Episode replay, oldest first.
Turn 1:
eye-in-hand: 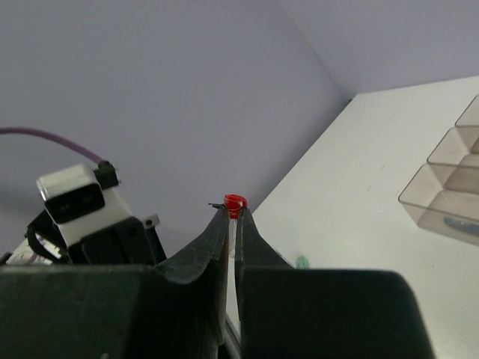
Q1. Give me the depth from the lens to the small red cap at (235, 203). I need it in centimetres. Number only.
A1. 14.7

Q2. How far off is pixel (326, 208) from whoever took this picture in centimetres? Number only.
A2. 62.7

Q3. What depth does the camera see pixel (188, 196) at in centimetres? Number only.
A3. 80.3

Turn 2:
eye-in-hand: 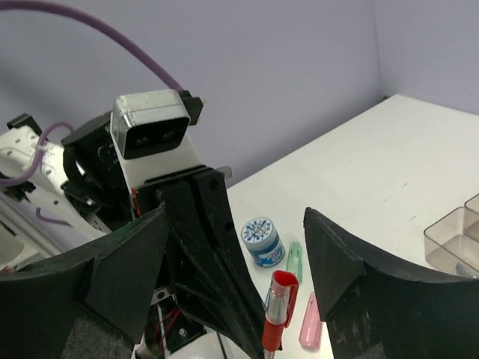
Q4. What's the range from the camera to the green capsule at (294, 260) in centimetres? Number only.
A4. 52.2

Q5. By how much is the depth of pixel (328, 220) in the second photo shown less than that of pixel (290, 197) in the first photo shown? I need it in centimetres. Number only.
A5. 63.1

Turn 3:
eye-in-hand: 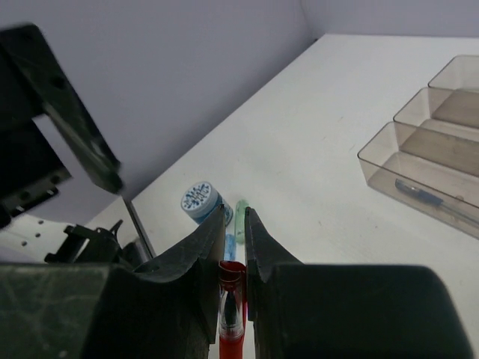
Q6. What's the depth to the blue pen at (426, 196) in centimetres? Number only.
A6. 36.1

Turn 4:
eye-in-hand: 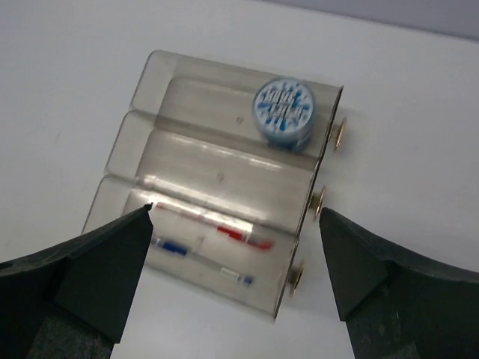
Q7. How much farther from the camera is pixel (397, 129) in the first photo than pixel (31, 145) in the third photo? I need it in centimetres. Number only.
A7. 46.0

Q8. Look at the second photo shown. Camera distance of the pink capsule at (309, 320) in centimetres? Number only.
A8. 43.0

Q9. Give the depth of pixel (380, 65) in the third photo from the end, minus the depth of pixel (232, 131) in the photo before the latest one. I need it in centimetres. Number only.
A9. 14.2

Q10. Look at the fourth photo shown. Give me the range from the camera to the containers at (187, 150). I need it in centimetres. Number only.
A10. 37.4

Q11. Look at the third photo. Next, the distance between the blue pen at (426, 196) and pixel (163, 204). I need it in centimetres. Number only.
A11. 50.1

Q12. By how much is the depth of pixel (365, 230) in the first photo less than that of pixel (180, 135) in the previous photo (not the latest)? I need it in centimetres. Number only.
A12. 26.5

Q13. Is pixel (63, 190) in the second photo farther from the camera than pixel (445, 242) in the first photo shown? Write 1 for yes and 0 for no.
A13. 0

